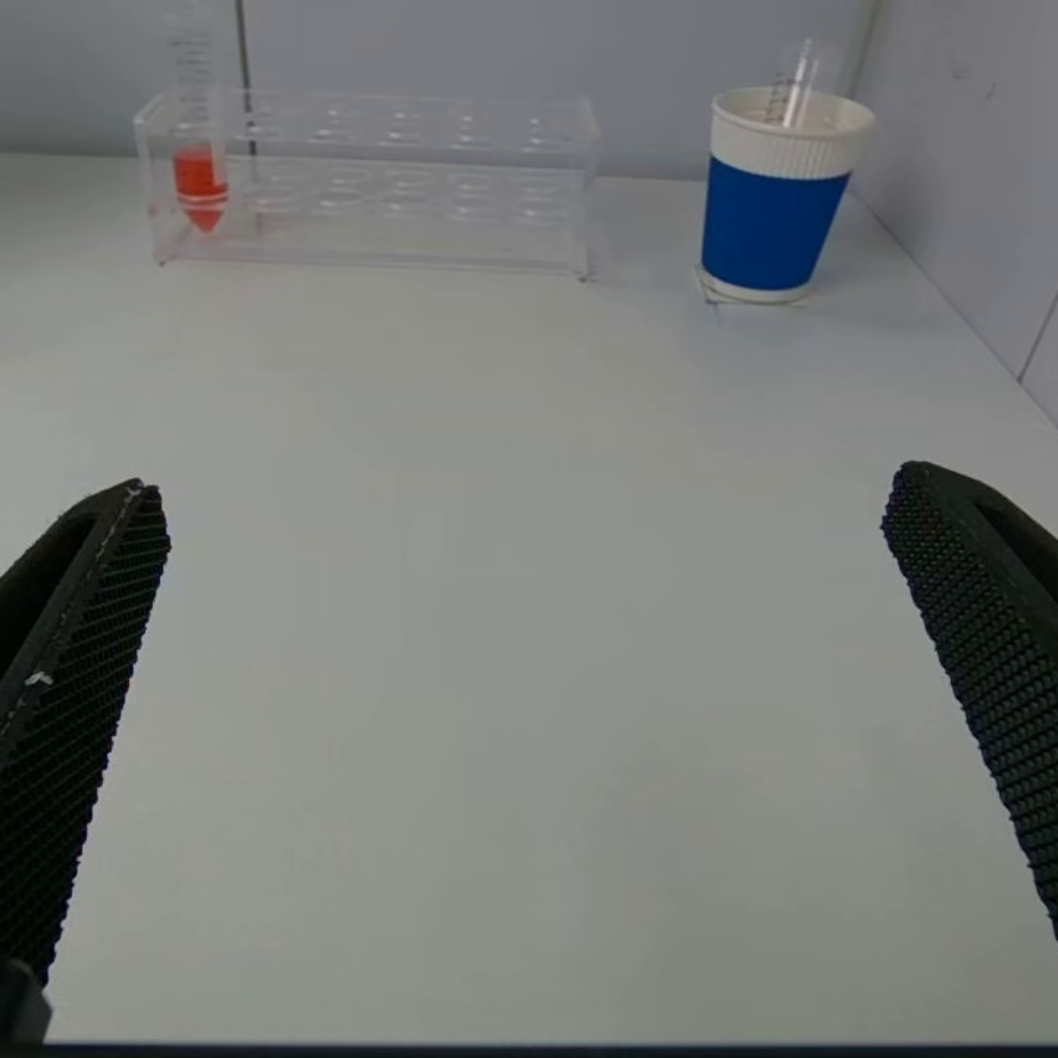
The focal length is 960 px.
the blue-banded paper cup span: 9 centimeters
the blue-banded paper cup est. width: 6 centimeters
